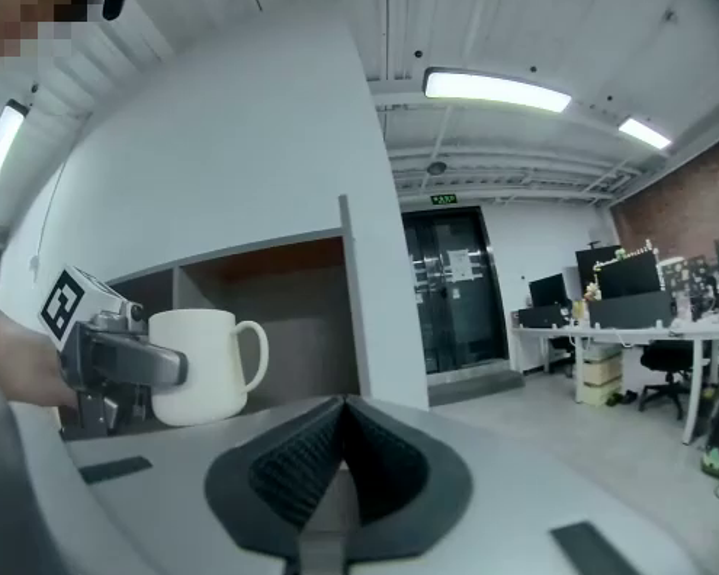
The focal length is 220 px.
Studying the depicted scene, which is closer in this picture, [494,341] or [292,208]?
[292,208]

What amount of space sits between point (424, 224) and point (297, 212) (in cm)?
315.8

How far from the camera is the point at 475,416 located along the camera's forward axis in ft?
6.653

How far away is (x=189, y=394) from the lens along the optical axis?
0.136 metres

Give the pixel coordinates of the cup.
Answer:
[208,365]

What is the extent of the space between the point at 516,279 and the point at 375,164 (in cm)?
348.8

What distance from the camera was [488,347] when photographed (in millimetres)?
2897

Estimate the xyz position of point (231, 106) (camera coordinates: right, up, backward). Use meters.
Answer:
(-0.385, 0.566, -0.497)

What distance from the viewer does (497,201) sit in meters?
3.151

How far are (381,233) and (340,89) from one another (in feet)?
1.478

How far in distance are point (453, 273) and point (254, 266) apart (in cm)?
318.7

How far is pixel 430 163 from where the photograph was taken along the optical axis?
2.133m

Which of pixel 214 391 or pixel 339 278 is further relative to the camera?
pixel 339 278

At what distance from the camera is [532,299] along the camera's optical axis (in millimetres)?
2543

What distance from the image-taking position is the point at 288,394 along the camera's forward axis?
34.7 centimetres

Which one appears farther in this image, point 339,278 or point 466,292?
point 466,292

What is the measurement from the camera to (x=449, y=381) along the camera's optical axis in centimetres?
284.3

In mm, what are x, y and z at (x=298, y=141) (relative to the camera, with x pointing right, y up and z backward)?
(-138, 343, -444)
